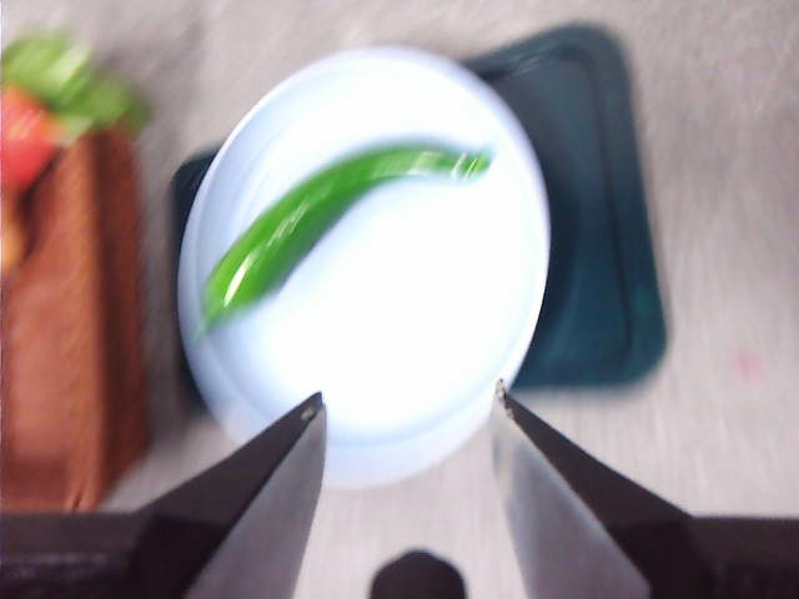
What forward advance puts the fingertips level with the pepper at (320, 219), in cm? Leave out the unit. 15.6
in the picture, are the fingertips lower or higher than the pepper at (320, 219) lower
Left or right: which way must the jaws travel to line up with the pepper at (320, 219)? left
